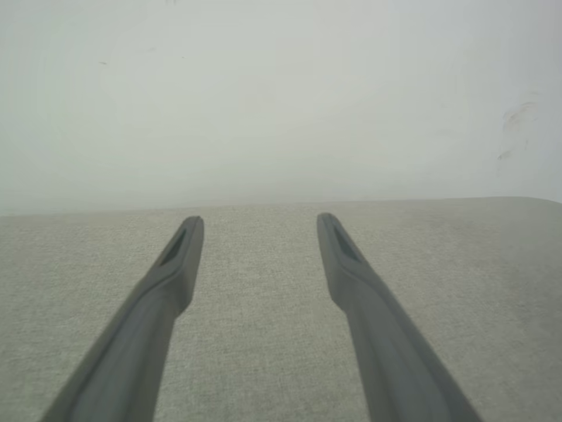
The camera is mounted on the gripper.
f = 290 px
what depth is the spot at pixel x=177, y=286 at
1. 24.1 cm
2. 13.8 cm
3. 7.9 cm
3. 7.9 cm
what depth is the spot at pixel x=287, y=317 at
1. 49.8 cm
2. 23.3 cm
2. 23.3 cm
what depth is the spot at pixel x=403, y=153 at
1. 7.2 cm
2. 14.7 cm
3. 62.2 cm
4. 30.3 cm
3. 62.2 cm
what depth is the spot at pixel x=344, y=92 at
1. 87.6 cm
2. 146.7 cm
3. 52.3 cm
3. 52.3 cm
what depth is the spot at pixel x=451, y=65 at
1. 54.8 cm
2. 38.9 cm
1. 54.8 cm
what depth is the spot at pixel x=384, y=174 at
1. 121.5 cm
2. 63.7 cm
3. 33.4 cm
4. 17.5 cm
2. 63.7 cm
